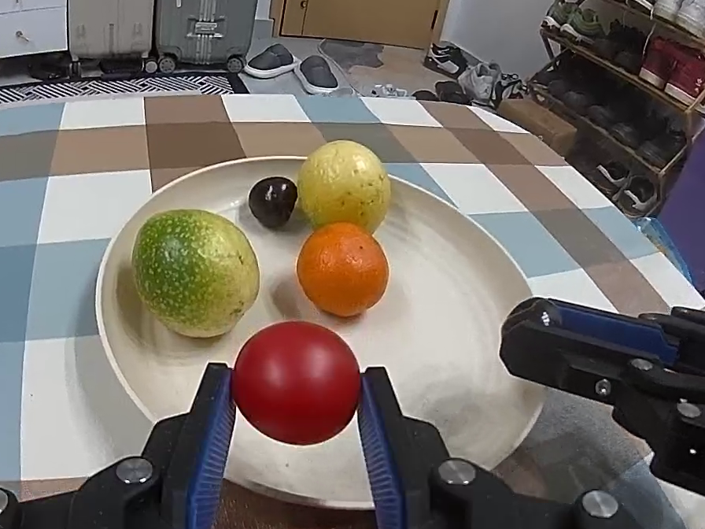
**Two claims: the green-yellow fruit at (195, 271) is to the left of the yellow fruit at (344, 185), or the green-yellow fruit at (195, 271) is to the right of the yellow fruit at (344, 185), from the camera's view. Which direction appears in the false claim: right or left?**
right

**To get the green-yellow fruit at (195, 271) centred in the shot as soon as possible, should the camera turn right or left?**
left

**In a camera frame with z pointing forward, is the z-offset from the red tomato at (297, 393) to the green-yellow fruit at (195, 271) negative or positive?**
positive

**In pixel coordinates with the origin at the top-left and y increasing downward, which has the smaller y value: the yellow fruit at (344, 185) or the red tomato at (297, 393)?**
the yellow fruit

